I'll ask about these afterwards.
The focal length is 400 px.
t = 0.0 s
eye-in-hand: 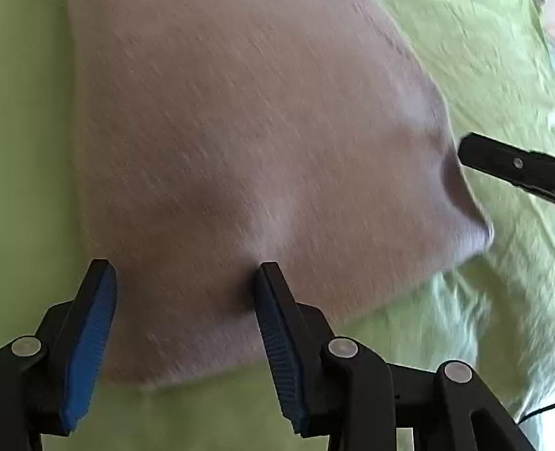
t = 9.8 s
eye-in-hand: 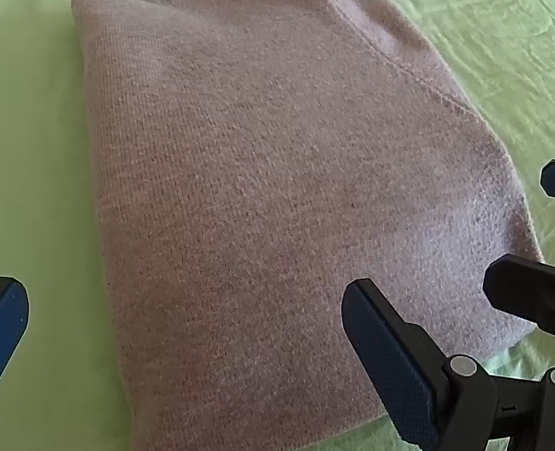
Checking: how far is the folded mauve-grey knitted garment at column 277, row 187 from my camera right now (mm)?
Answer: 179
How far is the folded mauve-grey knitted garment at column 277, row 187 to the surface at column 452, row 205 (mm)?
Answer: 93
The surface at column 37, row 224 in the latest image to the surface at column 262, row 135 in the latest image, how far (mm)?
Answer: 145
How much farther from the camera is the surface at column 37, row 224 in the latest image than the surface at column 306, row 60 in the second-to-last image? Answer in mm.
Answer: 35
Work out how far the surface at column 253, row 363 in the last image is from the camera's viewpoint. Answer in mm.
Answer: 156
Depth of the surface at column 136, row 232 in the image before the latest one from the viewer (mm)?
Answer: 123
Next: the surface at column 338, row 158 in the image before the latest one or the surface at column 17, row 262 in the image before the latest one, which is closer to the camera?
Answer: surface at column 17, row 262 in the image before the latest one
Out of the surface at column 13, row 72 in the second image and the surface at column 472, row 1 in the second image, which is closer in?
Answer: surface at column 13, row 72 in the second image
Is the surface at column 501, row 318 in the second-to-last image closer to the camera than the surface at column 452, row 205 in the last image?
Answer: no
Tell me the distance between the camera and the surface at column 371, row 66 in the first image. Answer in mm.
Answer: 211
